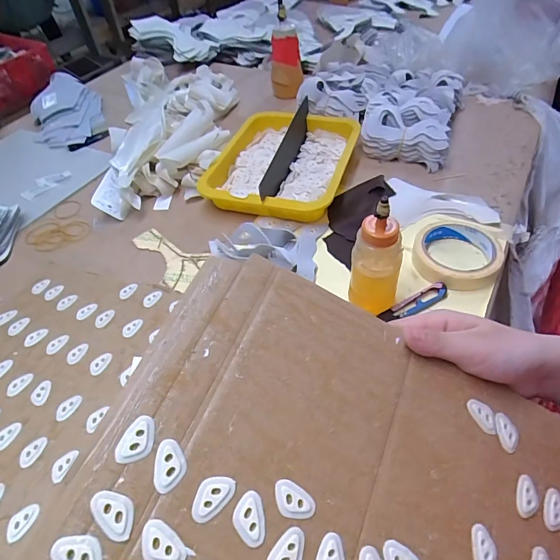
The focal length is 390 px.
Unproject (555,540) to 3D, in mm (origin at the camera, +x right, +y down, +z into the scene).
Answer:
(182, 172, 261)

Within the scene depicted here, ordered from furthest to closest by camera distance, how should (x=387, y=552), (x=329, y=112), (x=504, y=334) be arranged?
1. (x=329, y=112)
2. (x=504, y=334)
3. (x=387, y=552)

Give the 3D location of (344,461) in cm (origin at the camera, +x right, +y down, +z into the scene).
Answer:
(4.0, 11.2, 24.4)

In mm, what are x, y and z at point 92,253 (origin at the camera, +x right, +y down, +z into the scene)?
(-256, -36, 536)

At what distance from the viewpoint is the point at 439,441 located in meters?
0.265

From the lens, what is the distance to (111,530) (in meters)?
0.199

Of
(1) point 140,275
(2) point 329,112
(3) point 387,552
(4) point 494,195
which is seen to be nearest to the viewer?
(3) point 387,552

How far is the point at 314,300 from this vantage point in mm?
285

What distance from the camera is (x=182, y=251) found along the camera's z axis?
533 mm

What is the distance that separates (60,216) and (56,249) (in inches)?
3.23

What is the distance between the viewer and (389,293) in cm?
41.8

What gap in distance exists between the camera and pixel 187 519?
0.210 meters

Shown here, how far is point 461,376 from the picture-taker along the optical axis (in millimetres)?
290

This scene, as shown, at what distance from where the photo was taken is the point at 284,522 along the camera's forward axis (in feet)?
0.727

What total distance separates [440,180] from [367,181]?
0.112 m

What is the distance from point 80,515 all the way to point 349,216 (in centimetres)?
43.7

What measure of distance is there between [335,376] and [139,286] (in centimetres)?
30.8

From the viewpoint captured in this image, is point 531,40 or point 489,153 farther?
point 531,40

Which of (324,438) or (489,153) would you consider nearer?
(324,438)

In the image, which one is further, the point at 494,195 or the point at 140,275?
the point at 494,195

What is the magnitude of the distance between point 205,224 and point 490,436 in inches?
16.83

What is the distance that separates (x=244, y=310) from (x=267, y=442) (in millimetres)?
84

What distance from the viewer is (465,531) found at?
248 mm
